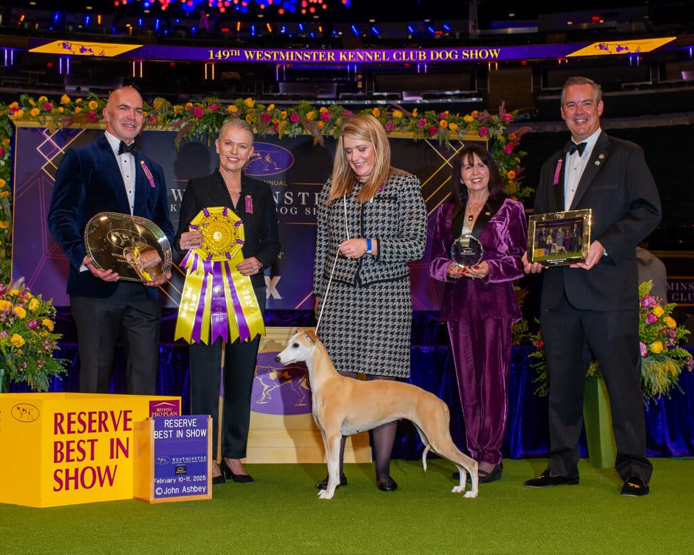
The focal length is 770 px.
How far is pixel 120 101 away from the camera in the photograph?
387 centimetres

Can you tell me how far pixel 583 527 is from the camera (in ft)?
9.46

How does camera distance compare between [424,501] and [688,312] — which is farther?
[688,312]

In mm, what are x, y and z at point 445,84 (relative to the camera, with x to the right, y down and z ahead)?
(2989, -5855, 23297)

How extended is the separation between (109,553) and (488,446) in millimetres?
2160

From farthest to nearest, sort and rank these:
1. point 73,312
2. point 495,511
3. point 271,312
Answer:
1. point 271,312
2. point 73,312
3. point 495,511

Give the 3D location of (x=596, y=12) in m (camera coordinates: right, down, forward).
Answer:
(7.50, -7.98, 23.14)

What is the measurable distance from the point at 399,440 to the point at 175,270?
2.23m

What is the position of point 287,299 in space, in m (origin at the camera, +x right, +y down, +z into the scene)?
(-0.47, 0.17, 5.99)

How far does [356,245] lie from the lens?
3.47 meters

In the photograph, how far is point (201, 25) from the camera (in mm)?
22344

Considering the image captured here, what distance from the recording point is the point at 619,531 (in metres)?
2.82

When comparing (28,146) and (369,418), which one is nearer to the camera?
(369,418)

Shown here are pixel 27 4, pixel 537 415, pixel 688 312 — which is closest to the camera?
pixel 537 415

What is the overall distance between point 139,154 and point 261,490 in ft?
6.00

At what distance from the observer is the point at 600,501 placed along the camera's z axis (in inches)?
134

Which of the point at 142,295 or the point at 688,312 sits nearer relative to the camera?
the point at 142,295

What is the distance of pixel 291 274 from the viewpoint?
19.7 feet

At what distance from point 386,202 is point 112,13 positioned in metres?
22.6

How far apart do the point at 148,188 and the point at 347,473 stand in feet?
6.27

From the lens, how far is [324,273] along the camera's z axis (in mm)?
3830

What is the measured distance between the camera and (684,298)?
9859 mm

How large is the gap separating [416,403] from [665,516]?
44.0 inches
